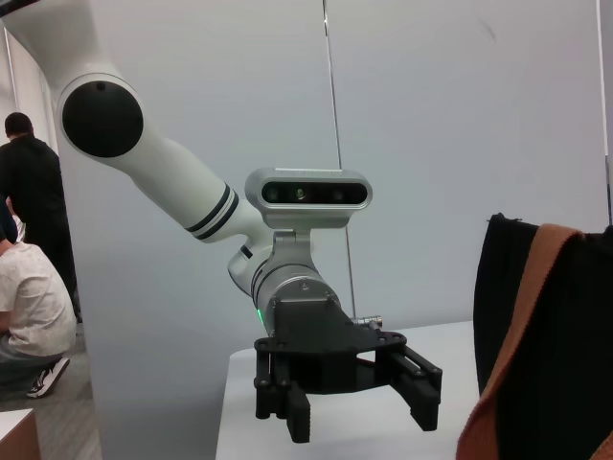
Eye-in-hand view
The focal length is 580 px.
In this photo, of the spot at pixel 171,349 and the bag at 546,335, the more distant one is the spot at pixel 171,349.
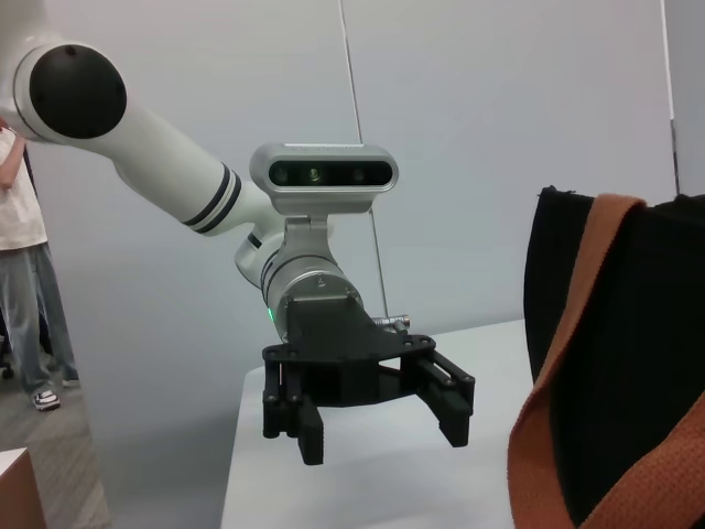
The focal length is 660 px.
In this photo, of the bag at 629,363 and the spot at pixel 373,23, the more distant one is the spot at pixel 373,23.
